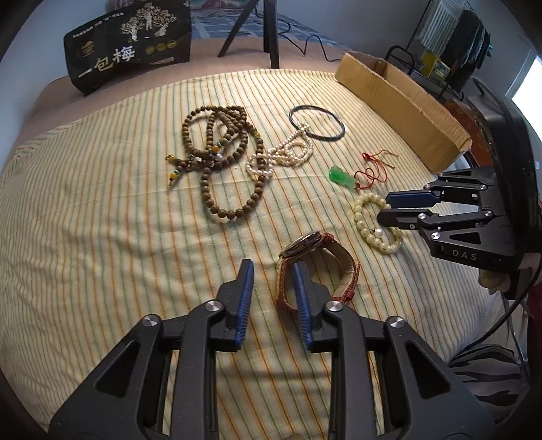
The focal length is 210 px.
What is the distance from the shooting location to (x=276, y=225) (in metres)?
0.16

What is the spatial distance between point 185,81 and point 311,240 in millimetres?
277

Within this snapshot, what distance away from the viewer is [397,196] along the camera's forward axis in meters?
0.19

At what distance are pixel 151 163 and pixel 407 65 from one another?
2178 millimetres

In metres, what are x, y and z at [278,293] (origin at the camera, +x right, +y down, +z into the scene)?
(0.004, 0.050, 0.125)

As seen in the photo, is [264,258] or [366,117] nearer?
[264,258]

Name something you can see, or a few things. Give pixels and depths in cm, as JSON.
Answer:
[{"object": "red-strap watch", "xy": [338, 267], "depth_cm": 15.3}, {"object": "striped cloth", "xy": [101, 220], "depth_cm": 13.2}]

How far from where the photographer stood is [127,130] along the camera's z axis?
0.596 feet

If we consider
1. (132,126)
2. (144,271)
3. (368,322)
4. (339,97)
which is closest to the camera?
(368,322)

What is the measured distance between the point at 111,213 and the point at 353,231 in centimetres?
20.7

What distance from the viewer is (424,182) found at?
9.09 inches

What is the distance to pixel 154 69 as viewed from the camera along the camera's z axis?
0.871ft

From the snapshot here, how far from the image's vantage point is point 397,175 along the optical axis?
0.722 feet

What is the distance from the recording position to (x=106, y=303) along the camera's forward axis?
0.347ft

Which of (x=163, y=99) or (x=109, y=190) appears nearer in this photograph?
(x=109, y=190)

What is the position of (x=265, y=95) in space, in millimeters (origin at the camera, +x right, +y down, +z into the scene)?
(-8, -157, 246)

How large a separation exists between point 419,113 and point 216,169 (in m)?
0.28

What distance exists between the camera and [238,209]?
6.11 inches
